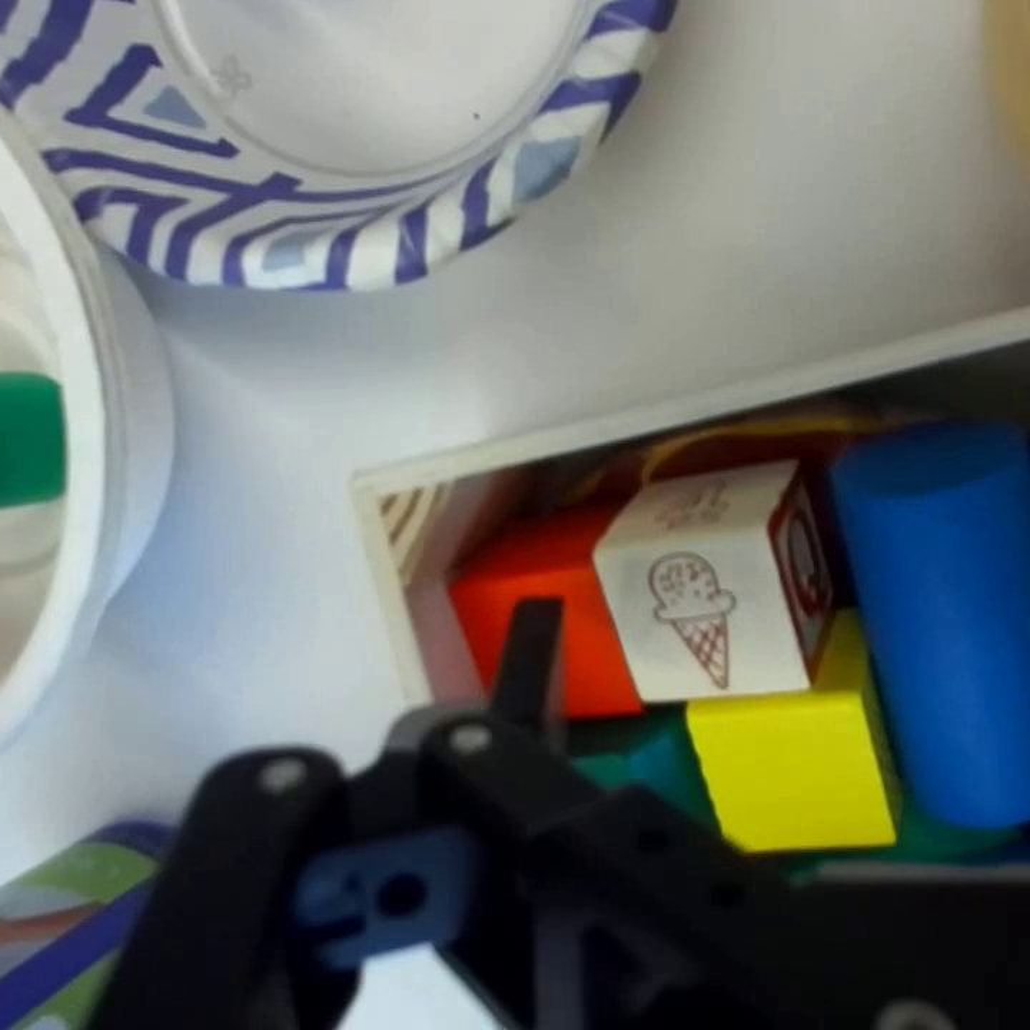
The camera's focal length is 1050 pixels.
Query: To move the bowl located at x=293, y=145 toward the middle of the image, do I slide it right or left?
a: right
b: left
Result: a
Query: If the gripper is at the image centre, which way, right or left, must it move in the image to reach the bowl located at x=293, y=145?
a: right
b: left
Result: b
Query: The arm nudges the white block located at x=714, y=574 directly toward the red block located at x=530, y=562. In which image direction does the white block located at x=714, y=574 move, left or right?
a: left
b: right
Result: a
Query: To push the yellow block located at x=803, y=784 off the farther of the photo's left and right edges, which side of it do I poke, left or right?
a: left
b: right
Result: b
